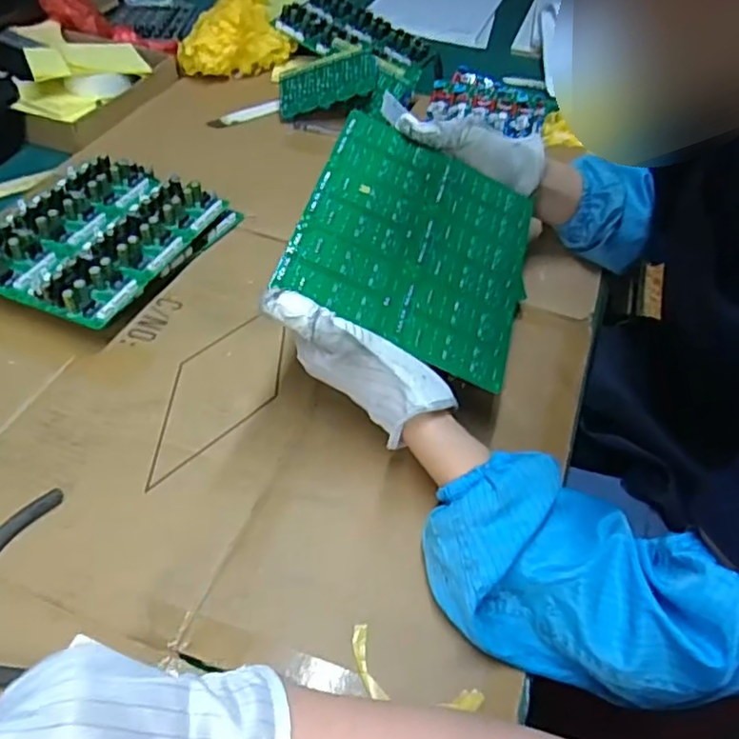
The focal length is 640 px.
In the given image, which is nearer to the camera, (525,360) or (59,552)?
(59,552)

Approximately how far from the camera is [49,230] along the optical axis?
59.7 cm

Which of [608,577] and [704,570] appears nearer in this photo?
[704,570]

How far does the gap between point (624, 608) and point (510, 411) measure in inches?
7.42

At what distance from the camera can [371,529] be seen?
44.8 cm

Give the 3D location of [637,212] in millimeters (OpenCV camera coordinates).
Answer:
(266, -156, 633)

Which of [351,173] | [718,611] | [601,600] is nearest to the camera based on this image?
[718,611]

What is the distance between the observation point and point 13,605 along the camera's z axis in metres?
0.397

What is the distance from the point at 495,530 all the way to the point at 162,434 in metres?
0.266

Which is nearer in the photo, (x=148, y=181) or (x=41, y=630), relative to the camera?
(x=41, y=630)

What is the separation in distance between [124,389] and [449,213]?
0.989 feet

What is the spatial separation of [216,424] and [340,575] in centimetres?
15.8

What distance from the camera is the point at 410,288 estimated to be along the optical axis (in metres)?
0.464

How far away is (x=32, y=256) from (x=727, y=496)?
0.575 meters

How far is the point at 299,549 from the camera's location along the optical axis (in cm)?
43.8

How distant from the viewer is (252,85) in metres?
0.891

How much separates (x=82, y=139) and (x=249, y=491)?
523mm

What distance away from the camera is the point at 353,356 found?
1.366 ft

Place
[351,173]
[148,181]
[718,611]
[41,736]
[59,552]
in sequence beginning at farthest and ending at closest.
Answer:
[148,181] → [351,173] → [59,552] → [718,611] → [41,736]

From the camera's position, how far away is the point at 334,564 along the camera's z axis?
16.96 inches

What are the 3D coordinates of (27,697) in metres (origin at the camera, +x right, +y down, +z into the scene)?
(-0.137, 0.132, 0.256)

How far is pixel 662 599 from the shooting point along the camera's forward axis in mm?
355

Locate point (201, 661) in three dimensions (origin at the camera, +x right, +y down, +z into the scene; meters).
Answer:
(-0.099, 0.173, 0.378)
